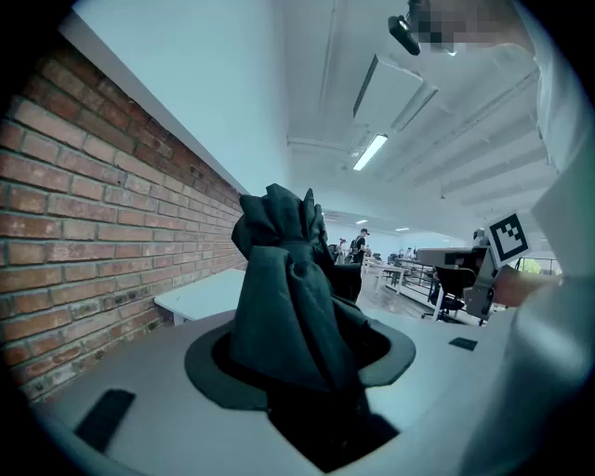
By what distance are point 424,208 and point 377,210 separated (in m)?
1.767

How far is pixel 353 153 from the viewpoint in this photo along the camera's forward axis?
2.178m

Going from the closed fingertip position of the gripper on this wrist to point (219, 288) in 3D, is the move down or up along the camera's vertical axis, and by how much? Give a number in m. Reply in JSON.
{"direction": "down", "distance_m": 0.246}

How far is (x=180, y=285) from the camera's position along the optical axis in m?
0.602

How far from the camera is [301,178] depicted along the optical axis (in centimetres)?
363.2

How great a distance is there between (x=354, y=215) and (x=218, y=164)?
3819 millimetres

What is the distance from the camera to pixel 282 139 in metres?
1.765

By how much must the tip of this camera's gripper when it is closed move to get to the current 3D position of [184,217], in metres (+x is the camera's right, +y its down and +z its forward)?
(-0.581, -0.154, 0.486)

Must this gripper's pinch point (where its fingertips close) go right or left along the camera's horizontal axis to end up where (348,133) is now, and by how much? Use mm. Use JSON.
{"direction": "right", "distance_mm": 907}

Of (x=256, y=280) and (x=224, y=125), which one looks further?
(x=224, y=125)

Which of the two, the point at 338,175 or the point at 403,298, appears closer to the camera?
the point at 403,298

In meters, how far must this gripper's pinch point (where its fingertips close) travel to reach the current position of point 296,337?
0.053

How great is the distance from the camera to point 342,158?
275.4 centimetres

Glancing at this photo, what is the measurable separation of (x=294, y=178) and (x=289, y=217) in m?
3.868

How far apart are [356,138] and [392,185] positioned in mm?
2218

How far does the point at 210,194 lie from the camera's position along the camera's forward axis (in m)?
0.778

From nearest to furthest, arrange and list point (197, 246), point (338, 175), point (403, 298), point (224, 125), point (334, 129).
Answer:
point (224, 125) → point (197, 246) → point (334, 129) → point (403, 298) → point (338, 175)

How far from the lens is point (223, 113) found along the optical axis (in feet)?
1.659

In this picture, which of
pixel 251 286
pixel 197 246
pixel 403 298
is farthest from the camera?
pixel 403 298

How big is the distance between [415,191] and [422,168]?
3.612ft

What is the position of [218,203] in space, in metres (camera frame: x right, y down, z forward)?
(-0.548, -0.235, 0.889)

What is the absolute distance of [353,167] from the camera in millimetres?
2769

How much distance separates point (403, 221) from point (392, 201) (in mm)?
731

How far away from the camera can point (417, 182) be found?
3243 millimetres

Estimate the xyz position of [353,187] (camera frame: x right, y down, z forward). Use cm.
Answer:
(152.0, -135.2, 356.4)

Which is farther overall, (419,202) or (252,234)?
(419,202)

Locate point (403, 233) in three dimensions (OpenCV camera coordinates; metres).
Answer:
(3.928, -0.114, 4.495)
